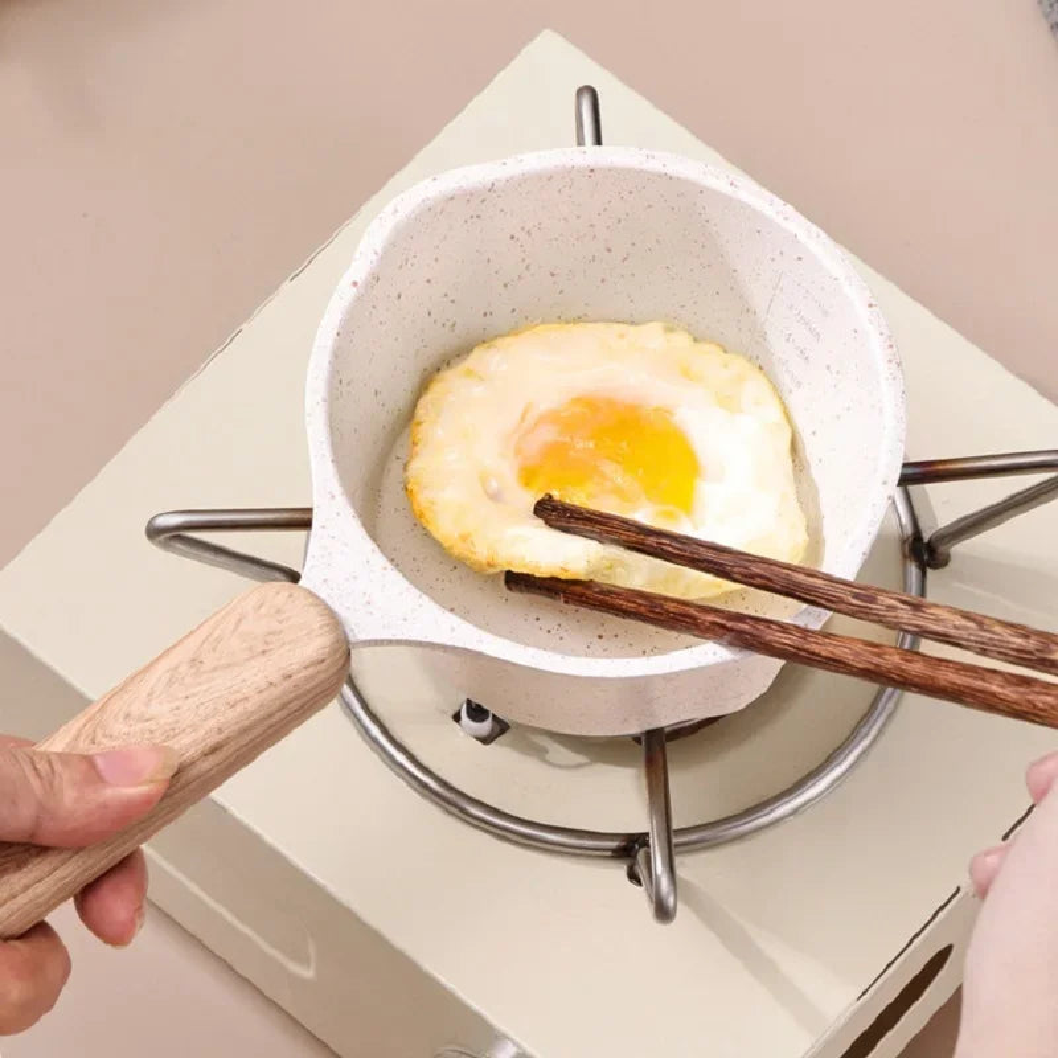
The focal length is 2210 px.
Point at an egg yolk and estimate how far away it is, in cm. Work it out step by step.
Location: (609, 458)
Edge pixels: (516, 441), (697, 474)
Size in the image = sqrt((697 - 516)^2 + (474 - 441)^2) = 184 px
Physical size: about 4.4 cm
Depth = focal length * physical size / size in the image = 2210 * 4.4 / 184 = 52.8 cm
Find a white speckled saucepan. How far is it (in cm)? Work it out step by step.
Location: (581, 274)
Edge pixels: (353, 639), (787, 205)
Size in the image = sqrt((787 - 353)^2 + (639 - 205)^2) = 614 px
Physical size: about 13.9 cm
Depth = focal length * physical size / size in the image = 2210 * 13.9 / 614 = 50.0 cm
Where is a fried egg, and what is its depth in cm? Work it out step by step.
Location: (603, 454)
Edge pixels: (413, 442), (790, 462)
Size in the image = sqrt((790 - 413)^2 + (462 - 442)^2) = 378 px
Physical size: about 8.9 cm
Depth = focal length * physical size / size in the image = 2210 * 8.9 / 378 = 52.0 cm
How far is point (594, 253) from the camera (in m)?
0.524
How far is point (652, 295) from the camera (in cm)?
53.5
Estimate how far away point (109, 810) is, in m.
0.416
